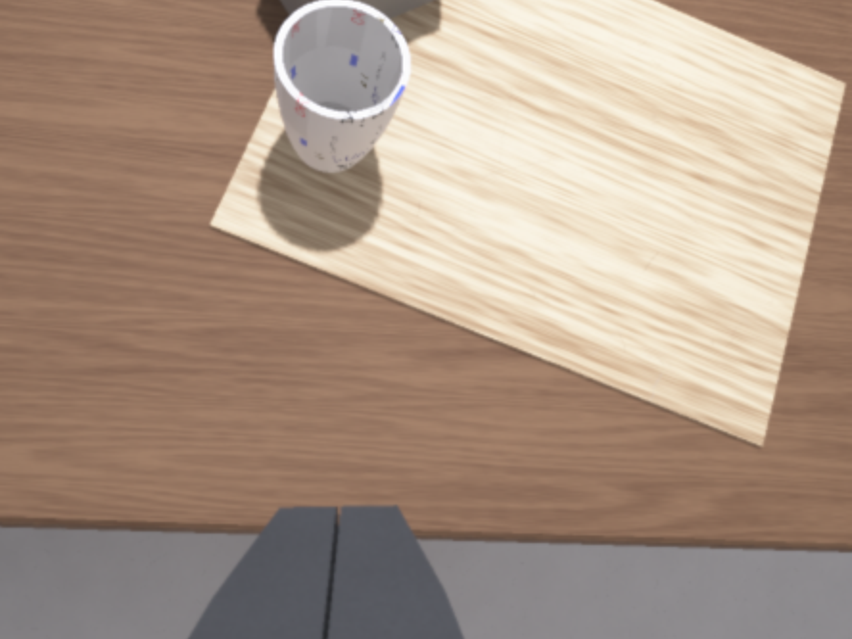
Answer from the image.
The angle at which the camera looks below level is 69°.
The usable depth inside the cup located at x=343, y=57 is 61 mm.
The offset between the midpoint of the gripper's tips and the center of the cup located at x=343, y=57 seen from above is 204 mm.
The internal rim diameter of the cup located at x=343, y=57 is 49 mm.
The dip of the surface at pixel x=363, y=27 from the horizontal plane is 88°.
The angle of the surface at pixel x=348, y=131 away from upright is 3°.
